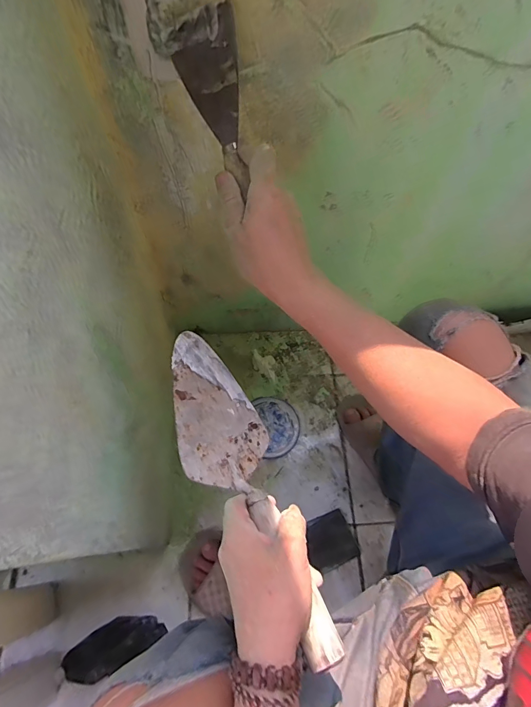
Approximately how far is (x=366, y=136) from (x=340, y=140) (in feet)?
0.105

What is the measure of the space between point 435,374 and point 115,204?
0.392 meters

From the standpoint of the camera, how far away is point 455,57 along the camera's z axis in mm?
394

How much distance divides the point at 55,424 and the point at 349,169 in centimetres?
46.2

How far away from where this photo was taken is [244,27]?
35.9cm

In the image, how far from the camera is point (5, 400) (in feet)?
0.732

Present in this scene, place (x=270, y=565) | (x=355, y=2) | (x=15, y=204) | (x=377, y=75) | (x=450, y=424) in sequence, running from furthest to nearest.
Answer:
(x=377, y=75) → (x=355, y=2) → (x=450, y=424) → (x=270, y=565) → (x=15, y=204)

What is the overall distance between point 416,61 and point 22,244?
0.418 meters

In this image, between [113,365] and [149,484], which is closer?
[113,365]

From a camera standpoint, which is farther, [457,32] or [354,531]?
[354,531]

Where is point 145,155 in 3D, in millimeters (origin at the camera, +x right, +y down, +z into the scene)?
(-144, -238, 463)

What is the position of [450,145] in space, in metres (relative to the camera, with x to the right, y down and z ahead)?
(0.234, -0.263, 0.489)

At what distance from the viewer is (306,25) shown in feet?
1.189

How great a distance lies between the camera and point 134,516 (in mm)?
468

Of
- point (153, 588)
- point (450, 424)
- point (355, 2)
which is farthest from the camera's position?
point (153, 588)

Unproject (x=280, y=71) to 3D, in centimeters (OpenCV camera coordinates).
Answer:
(1.5, -28.9, 39.5)

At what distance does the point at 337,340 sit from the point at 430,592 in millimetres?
254

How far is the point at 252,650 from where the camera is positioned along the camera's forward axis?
254mm

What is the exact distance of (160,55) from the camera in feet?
1.222

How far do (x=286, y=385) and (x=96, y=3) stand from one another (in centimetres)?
64.3

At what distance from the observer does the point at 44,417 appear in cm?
26.8

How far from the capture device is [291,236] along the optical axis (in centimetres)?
33.0
